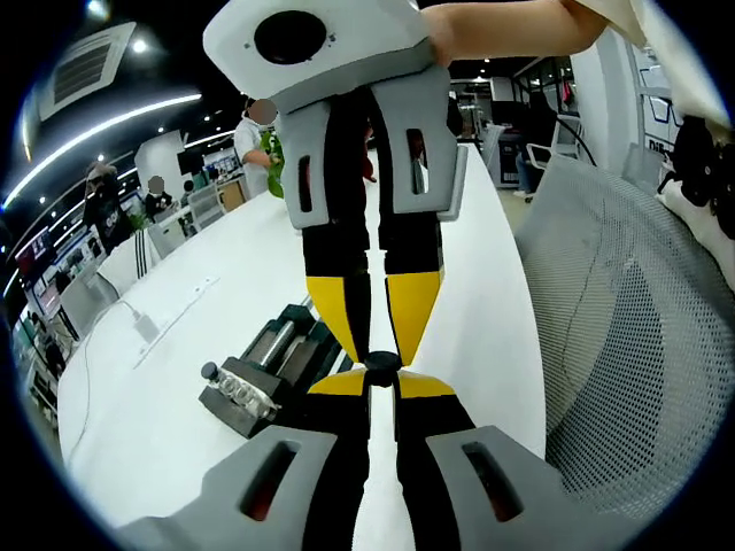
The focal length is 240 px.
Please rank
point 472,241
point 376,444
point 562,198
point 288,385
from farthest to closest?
point 472,241
point 562,198
point 288,385
point 376,444

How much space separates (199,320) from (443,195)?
17.25 inches

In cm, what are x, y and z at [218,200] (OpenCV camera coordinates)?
(-222.9, -96.9, 282.2)

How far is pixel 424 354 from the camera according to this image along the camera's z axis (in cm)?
22.3

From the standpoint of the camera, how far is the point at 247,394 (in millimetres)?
158

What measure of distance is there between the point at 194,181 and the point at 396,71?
4.440 m

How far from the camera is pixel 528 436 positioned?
12.7 cm

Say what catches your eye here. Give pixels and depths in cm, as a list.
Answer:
- stopper [383,362]: 11.4 cm

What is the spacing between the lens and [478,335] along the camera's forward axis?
0.226 metres

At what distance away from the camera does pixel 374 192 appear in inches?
27.77

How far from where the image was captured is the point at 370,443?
15.6 centimetres

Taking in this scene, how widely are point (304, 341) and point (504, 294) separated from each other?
233mm

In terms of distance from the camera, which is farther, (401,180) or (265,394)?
(265,394)

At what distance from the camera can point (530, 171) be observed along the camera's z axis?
2.330 meters

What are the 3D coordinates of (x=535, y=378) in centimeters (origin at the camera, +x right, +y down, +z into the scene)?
(14.2, 9.8, 16.7)

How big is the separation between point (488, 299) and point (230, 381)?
0.936 ft

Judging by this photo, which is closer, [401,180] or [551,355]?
[401,180]

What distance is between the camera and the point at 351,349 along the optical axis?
0.372 ft
